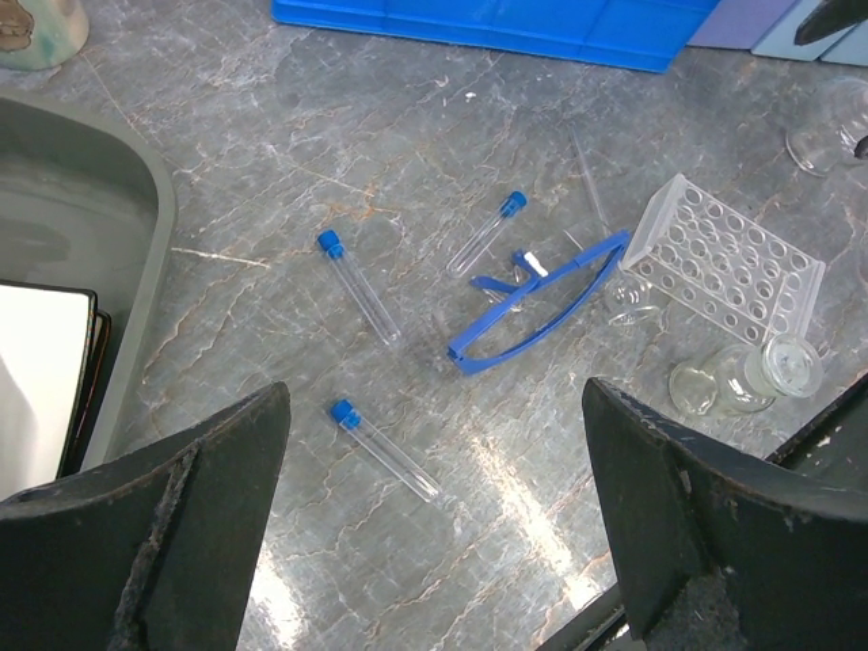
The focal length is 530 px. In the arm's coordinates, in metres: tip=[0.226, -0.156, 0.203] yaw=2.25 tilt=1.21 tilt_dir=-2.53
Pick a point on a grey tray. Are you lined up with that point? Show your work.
Grey tray: at (88, 206)
Where the gripper would land if lowered vertically: (385, 456)
Error right in the image: about -0.193 m
Error up in the image: about 0.151 m
Image right, in the arm's axes = (cos(yaw), sin(yaw)) = (cos(2.25), sin(2.25)) = (-0.628, 0.778)
Image up, in the arm's axes = (-sin(yaw), cos(yaw)) = (-0.778, -0.628)
Move = error right * image right + error up * image up = -0.193 * (-0.628, 0.778) + 0.151 * (-0.778, -0.628) = (0.004, -0.245) m
New position = tip + move = (0.226, -0.156) + (0.004, -0.245) = (0.230, -0.401) m
Length of the move = sqrt(0.004^2 + (-0.245)^2) = 0.245 m
Lined up (within 0.02 m)? 0.245 >= 0.02, so no
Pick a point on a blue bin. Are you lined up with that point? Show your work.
Blue bin: at (640, 34)
Where the gripper would land if lowered vertically: (385, 456)
Error right in the image: about 0.190 m
Error up in the image: about 0.322 m
Image right, in the arm's axes = (cos(yaw), sin(yaw)) = (cos(2.25), sin(2.25)) = (-0.628, 0.778)
Image up, in the arm's axes = (-sin(yaw), cos(yaw)) = (-0.778, -0.628)
Move = error right * image right + error up * image up = 0.190 * (-0.628, 0.778) + 0.322 * (-0.778, -0.628) = (-0.370, -0.054) m
New position = tip + move = (0.226, -0.156) + (-0.370, -0.054) = (-0.144, -0.210) m
Length of the move = sqrt((-0.370)^2 + (-0.054)^2) = 0.374 m
Lined up (within 0.02 m)? 0.374 >= 0.02, so no
